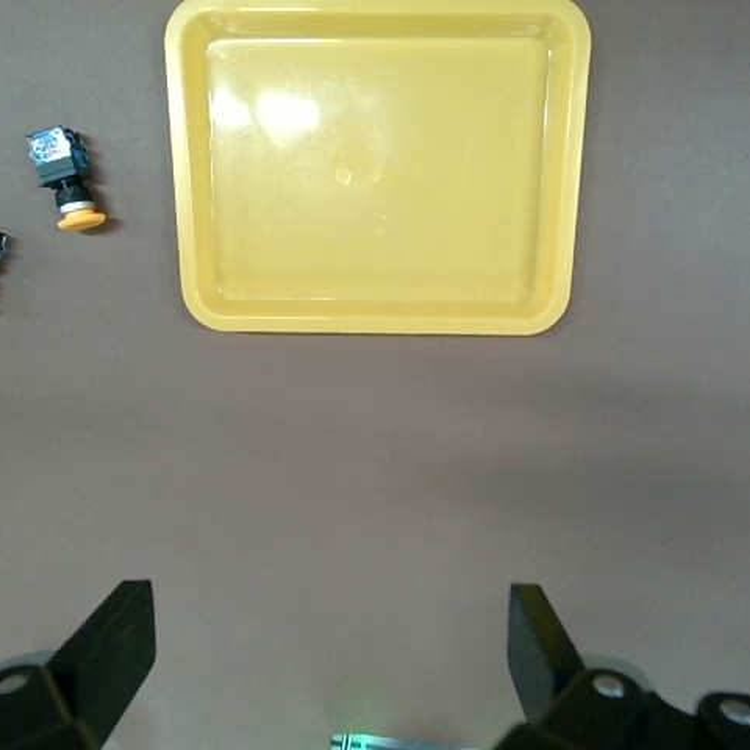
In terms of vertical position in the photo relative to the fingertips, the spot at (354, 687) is further down.
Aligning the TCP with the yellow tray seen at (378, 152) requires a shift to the right.
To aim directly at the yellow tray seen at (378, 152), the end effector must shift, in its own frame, up.
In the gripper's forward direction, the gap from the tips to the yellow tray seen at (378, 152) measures 37.9 centimetres.
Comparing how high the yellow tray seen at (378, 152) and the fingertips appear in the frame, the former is higher.
